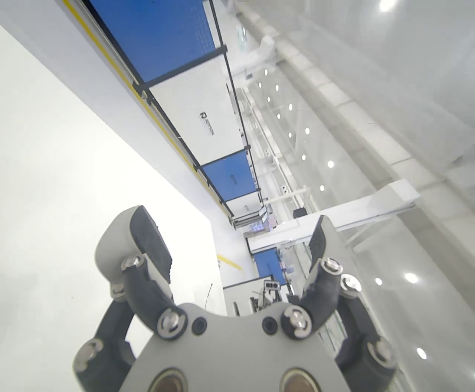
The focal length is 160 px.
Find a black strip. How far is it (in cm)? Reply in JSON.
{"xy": [220, 51], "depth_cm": 134.6}
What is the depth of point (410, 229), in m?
2.98
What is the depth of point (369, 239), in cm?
362.0
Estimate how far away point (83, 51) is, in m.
1.27
